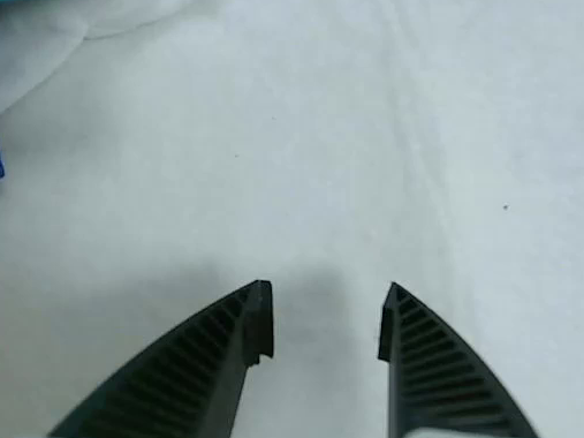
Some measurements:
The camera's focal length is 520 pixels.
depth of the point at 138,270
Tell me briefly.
It's roughly 139mm from the lens.
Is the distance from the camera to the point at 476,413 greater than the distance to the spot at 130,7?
No
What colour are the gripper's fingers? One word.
Black
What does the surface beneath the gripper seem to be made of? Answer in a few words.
Fabric or cloth
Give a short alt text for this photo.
Open gripper over a pale surface
